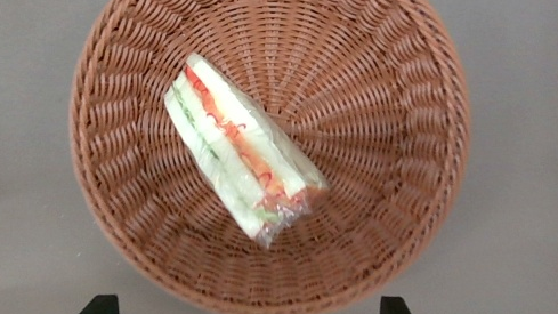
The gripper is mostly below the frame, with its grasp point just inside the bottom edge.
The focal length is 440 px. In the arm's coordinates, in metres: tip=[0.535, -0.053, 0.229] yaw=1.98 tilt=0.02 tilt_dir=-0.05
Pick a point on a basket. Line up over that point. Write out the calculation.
Basket: at (397, 110)
Where the gripper would land: (265, 222)
Offset right in the picture ≈ 0.104 m
Offset up in the picture ≈ 0.055 m
Picture right, in the arm's axes = (cos(yaw), sin(yaw)) = (cos(1.98), sin(1.98)) = (-0.398, 0.917)
Picture up, in the arm's axes = (-sin(yaw), cos(yaw)) = (-0.917, -0.398)
Move = offset right × picture right + offset up × picture up = 0.104 × (-0.398, 0.917) + 0.055 × (-0.917, -0.398) = (-0.092, 0.073) m
Target = tip + move = (0.535, -0.053) + (-0.092, 0.073) = (0.443, 0.020) m
Distance to move = √((-0.092)² + 0.073²) = 0.117 m
Lined up before moving (within 0.02 m)? 0.117 ≥ 0.02, so no
